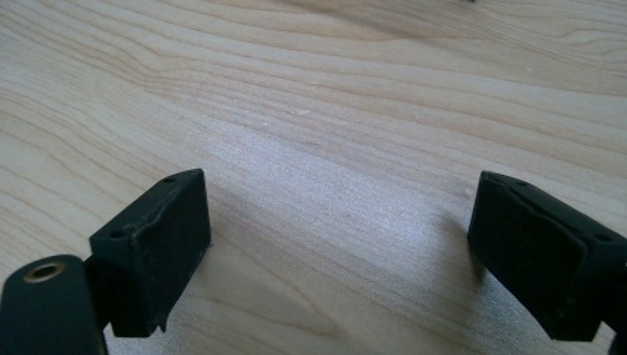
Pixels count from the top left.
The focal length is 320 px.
viewer distance to the point at (537, 194)	7 centimeters.
depth at the point at (108, 59)	13 centimeters.
measured depth of the point at (441, 147)	12 centimeters.
